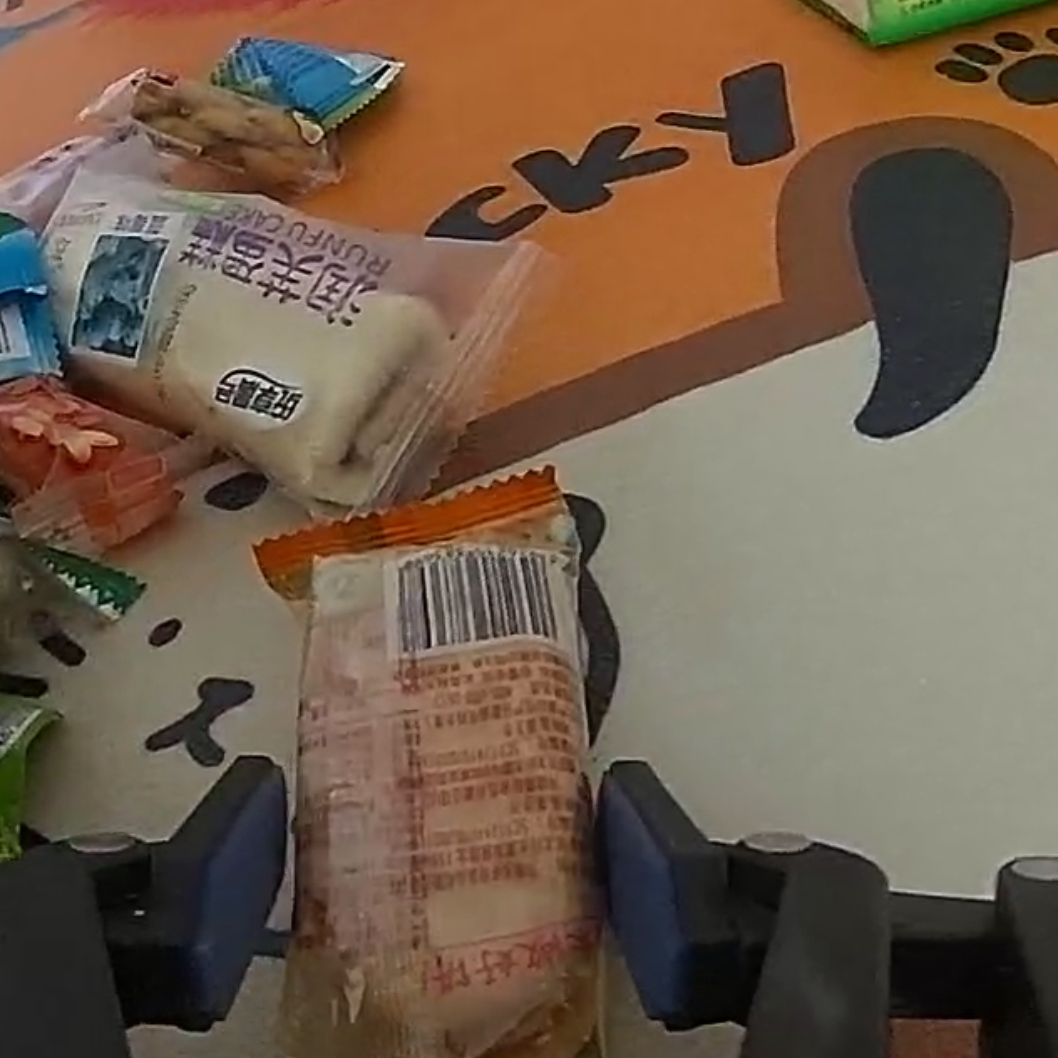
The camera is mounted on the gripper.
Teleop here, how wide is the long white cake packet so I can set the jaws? 46 mm.
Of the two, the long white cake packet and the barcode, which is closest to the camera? The barcode.
